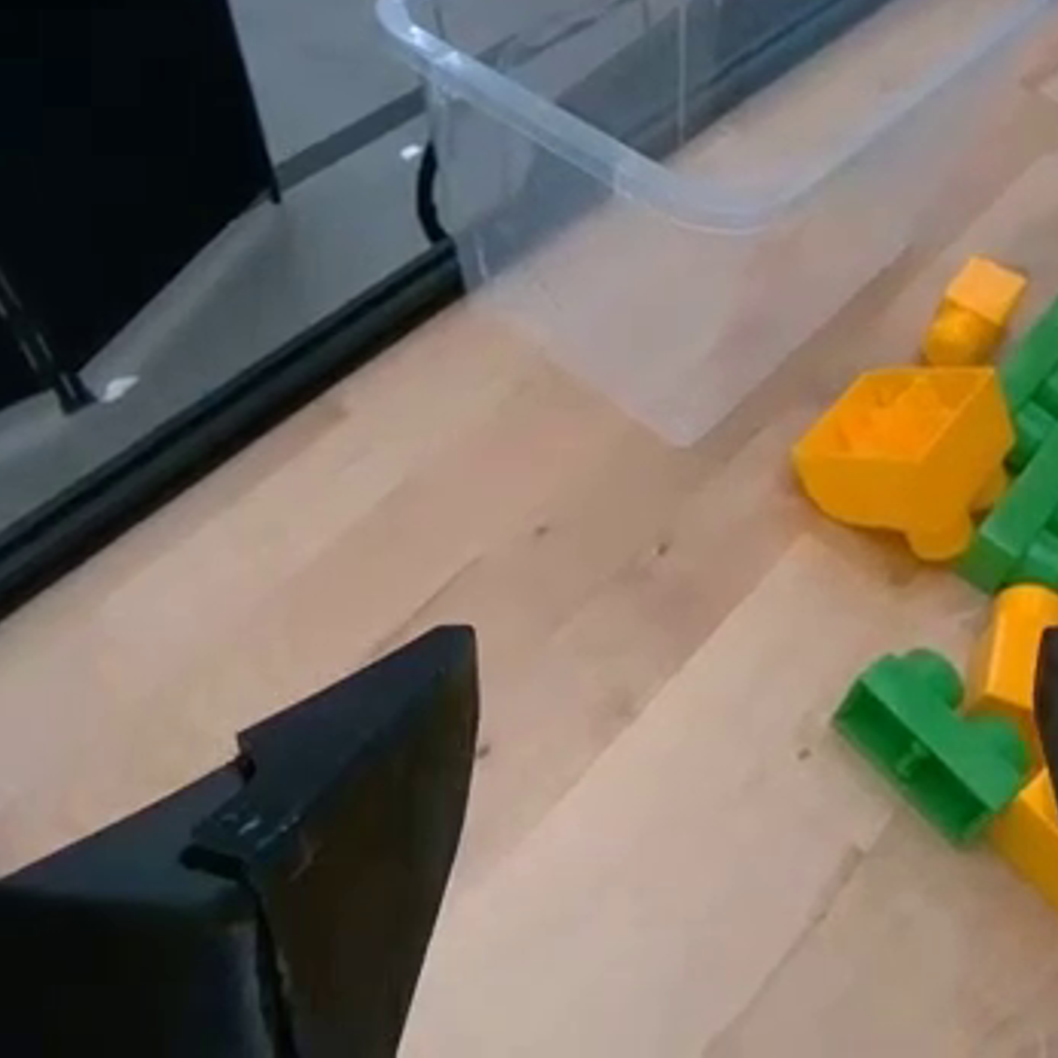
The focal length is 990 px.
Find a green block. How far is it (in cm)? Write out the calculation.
Pixel: (955, 763)
Endpoints: (867, 669), (1005, 807)
Size in the image = √((1005 − 867)² + (807 − 669)²) = 195 px
Physical size ≈ 6.3 cm
Depth = focal length × physical size / size in the image = 990 × 6.3 / 195 = 32.0 cm
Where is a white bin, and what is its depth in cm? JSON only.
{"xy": [699, 111], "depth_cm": 56.1}
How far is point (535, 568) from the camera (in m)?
0.404
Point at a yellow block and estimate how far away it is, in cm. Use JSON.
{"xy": [1032, 833], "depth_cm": 32.2}
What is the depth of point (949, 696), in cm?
35.3
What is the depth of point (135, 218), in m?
1.554
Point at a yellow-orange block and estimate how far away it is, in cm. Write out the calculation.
Pixel: (904, 452)
Endpoints: (794, 464), (1001, 464)
Size in the image = 1001 − 794 = 207 px
Physical size ≈ 8.3 cm
Depth = focal length × physical size / size in the image = 990 × 8.3 / 207 = 39.7 cm
